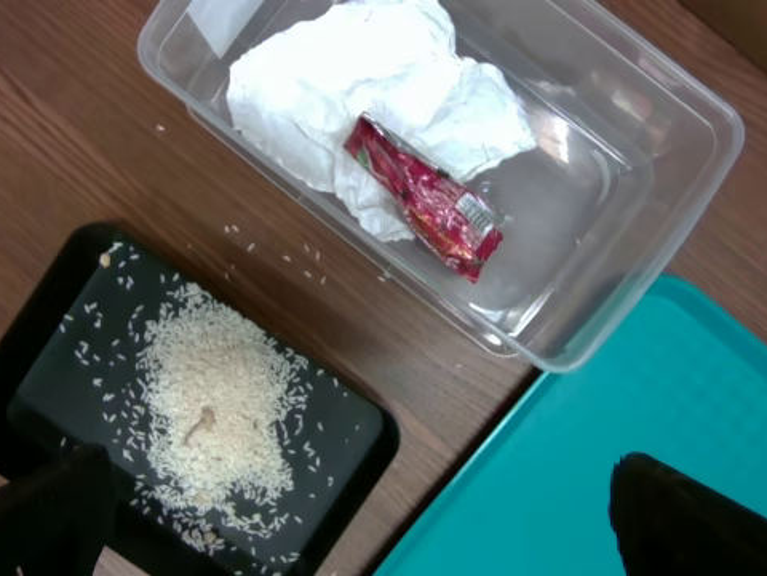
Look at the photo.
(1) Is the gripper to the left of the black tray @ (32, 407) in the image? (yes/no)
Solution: No.
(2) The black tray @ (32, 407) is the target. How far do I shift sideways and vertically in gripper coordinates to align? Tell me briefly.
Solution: Shift 256 millimetres left and 180 millimetres down.
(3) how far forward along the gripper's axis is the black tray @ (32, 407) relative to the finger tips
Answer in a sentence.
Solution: The gripper's remaining advance to be level with the black tray @ (32, 407) is 242 millimetres.
